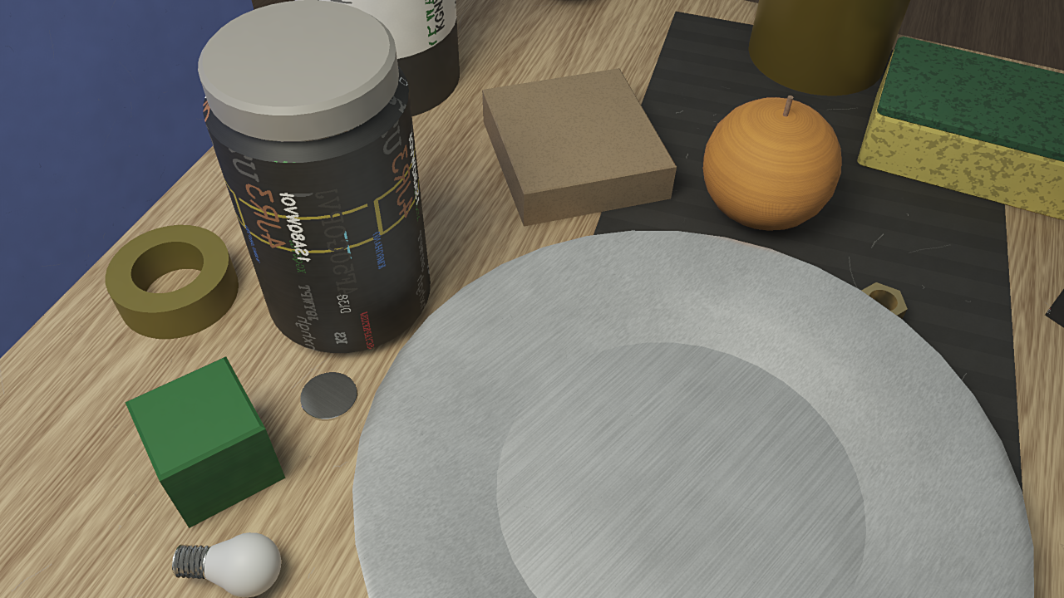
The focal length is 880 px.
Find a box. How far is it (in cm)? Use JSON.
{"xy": [576, 146], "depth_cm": 45.2}
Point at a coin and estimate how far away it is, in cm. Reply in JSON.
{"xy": [328, 396], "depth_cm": 37.7}
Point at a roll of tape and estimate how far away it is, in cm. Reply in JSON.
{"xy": [162, 260], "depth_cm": 41.7}
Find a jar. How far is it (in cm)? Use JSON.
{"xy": [321, 169], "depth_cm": 30.8}
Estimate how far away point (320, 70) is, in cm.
30.5
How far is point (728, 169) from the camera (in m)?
0.415
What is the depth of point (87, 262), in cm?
68.8
